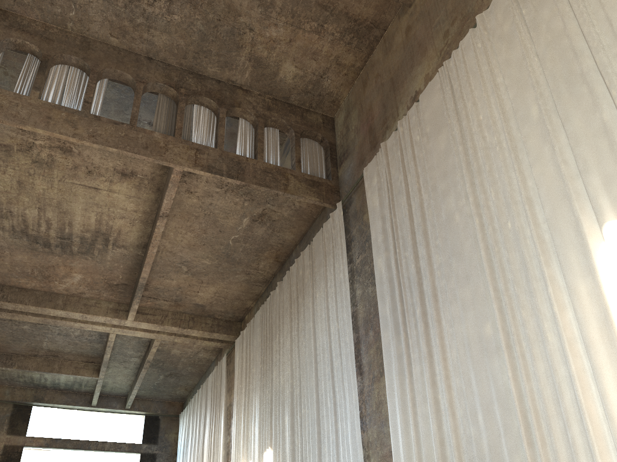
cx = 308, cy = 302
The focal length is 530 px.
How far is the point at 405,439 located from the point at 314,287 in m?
4.93

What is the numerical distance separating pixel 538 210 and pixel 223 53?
8103mm

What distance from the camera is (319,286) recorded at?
11.5 meters

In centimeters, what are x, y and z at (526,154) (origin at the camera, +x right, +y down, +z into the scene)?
(264, -180, 642)

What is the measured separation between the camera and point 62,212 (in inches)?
487

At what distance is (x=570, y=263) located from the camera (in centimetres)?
543

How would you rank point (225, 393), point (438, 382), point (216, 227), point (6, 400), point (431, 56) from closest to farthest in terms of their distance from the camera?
1. point (438, 382)
2. point (431, 56)
3. point (216, 227)
4. point (225, 393)
5. point (6, 400)

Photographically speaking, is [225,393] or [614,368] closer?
[614,368]

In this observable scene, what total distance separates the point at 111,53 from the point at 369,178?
5.98 meters

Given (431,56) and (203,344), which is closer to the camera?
(431,56)

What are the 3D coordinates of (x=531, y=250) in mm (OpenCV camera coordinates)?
(2538, -591, 6019)

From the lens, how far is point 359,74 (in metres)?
11.9

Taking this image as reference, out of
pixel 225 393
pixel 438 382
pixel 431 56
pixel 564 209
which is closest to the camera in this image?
pixel 564 209

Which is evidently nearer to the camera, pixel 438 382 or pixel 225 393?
pixel 438 382

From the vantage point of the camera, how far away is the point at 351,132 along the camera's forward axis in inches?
464

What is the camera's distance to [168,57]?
11352 millimetres

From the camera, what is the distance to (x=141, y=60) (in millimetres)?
11184

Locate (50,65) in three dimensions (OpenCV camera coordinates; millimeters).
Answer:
(-5052, -4649, 10362)

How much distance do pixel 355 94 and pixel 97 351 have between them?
13.3 metres

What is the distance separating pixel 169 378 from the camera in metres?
22.1

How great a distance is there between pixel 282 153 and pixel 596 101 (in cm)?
1181

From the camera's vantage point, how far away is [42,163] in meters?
10.9

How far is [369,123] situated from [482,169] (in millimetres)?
4470
